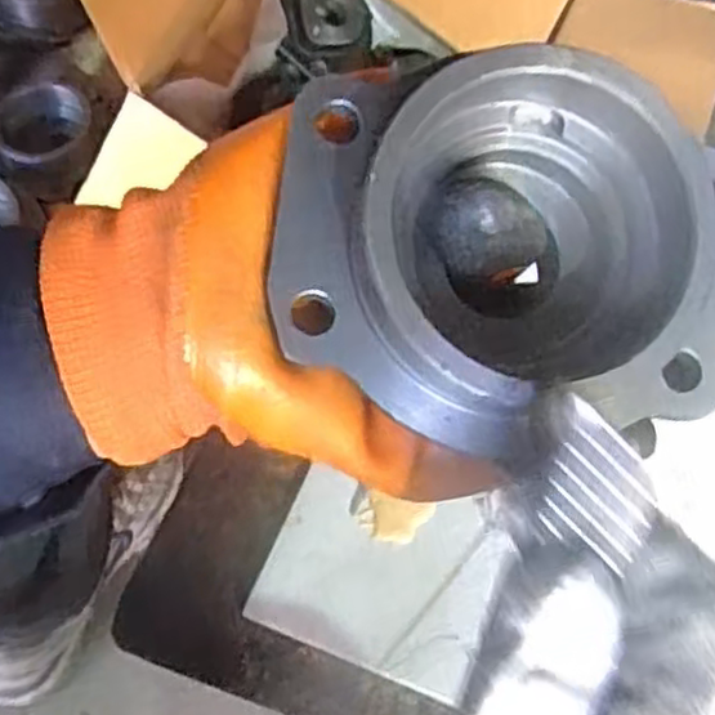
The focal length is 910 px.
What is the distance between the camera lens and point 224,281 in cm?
22.8

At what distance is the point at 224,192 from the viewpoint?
23.4cm

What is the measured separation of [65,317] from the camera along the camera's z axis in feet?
0.763

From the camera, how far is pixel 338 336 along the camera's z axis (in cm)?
22.9

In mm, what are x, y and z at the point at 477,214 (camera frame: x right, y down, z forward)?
(28, -34, 219)

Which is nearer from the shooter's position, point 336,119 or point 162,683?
point 336,119

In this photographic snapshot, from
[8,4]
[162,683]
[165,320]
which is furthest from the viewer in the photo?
[8,4]

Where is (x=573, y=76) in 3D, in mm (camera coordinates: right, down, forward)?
(51, -66, 221)

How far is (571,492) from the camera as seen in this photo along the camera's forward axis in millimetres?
162

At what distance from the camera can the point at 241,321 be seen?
0.227 metres

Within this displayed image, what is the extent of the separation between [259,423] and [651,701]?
117 mm

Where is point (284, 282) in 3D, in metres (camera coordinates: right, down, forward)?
(-0.018, -0.018, 0.229)

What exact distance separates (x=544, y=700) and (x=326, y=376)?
10.0cm

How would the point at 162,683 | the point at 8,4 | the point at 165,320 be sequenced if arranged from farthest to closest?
the point at 8,4, the point at 162,683, the point at 165,320

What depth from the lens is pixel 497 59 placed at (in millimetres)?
218

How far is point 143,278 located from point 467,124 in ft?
0.295

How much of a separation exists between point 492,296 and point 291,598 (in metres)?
0.292

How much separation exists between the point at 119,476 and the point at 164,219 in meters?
0.576

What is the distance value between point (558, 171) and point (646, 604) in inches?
4.96

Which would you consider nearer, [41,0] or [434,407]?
[434,407]

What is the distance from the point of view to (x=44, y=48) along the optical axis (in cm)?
89.7

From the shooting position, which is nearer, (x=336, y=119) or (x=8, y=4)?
(x=336, y=119)

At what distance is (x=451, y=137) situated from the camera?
23.3cm
